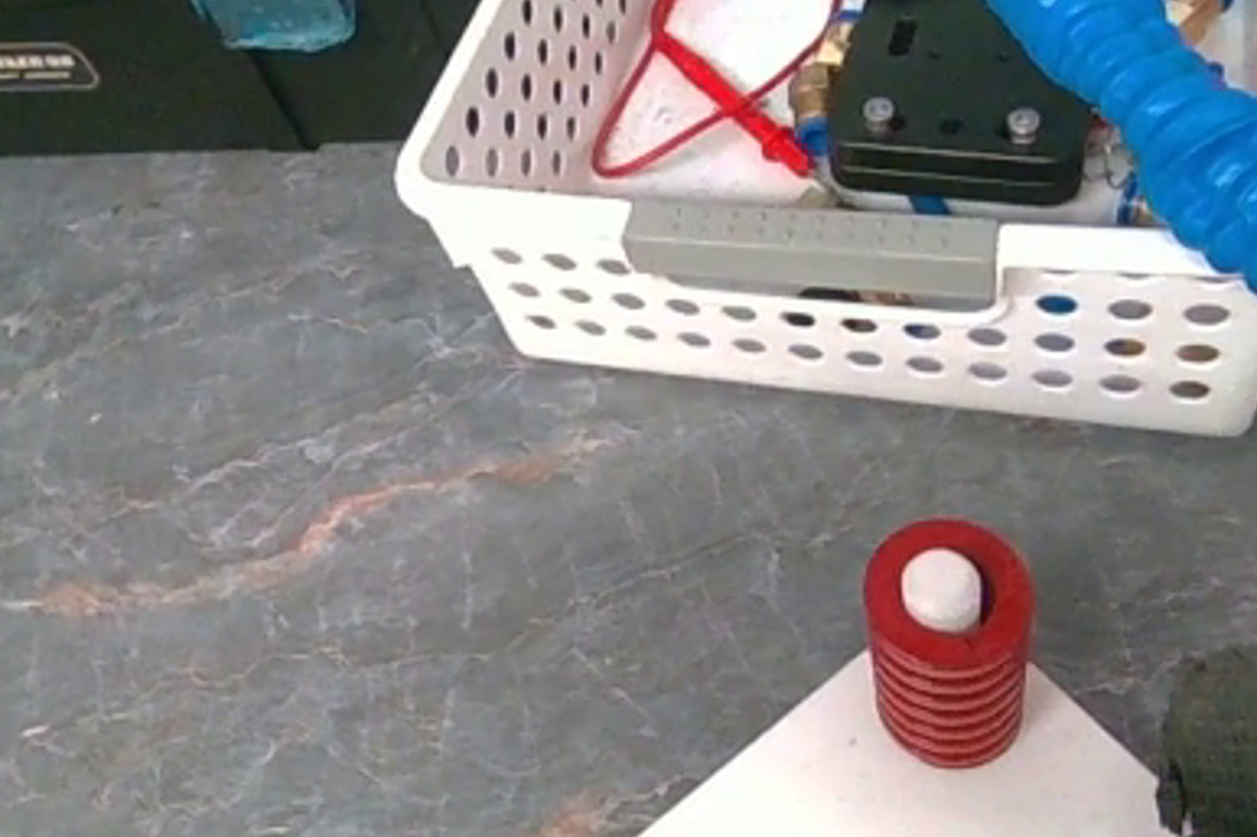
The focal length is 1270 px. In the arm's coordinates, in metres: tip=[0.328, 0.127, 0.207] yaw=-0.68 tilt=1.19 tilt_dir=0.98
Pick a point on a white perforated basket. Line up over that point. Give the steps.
White perforated basket: at (594, 138)
Going straight down, the gripper lands: below the image
Gap right in the image ≈ -0.026 m
Gap up in the image ≈ 0.267 m
Image right, in the arm's axes = (cos(yaw), sin(yaw)) = (cos(-0.68), sin(-0.68)) = (0.778, -0.629)
Image up, in the arm's axes = (-sin(yaw), cos(yaw)) = (0.629, 0.778)
Move = gap right × image right + gap up × image up = -0.026 × (0.778, -0.629) + 0.267 × (0.629, 0.778) = (0.148, 0.224) m
New position = tip + move = (0.328, 0.127) + (0.148, 0.224) = (0.476, 0.351) m
Distance to move = √(0.148² + 0.224²) = 0.268 m
Lined up before the move (within 0.02 m)? 0.268 ≥ 0.02, so no
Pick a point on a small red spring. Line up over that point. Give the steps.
Small red spring: at (942, 652)
Going straight down, the gripper lands: below the image
Gap right in the image ≈ 0.041 m
Gap up in the image ≈ 0.062 m
Image right, in the arm's axes = (cos(yaw), sin(yaw)) = (cos(-0.68), sin(-0.68)) = (0.778, -0.629)
Image up, in the arm's axes = (-sin(yaw), cos(yaw)) = (0.629, 0.778)
Move = gap right × image right + gap up × image up = 0.041 × (0.778, -0.629) + 0.062 × (0.629, 0.778) = (0.071, 0.022) m
New position = tip + move = (0.328, 0.127) + (0.071, 0.022) = (0.399, 0.149) m
Distance to move = √(0.071² + 0.022²) = 0.074 m
Lined up before the move (within 0.02 m)? 0.074 ≥ 0.02, so no
